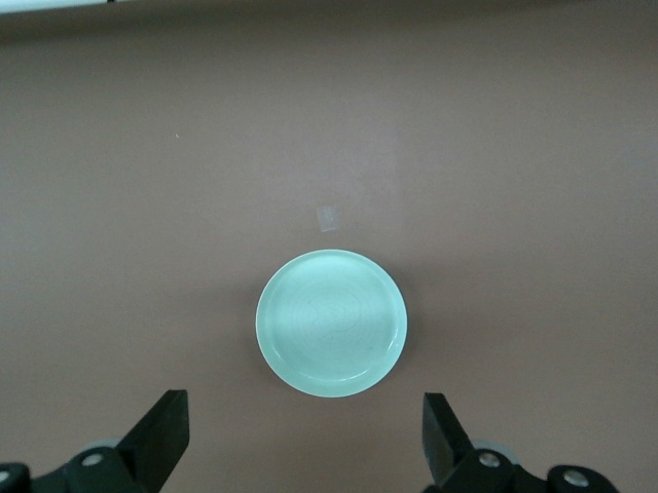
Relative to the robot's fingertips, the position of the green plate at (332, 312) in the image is higher.
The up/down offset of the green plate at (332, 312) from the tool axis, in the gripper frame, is 2 inches down.
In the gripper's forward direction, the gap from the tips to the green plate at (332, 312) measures 13 inches.
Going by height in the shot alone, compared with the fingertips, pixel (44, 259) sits higher.
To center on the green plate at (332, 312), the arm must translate right.
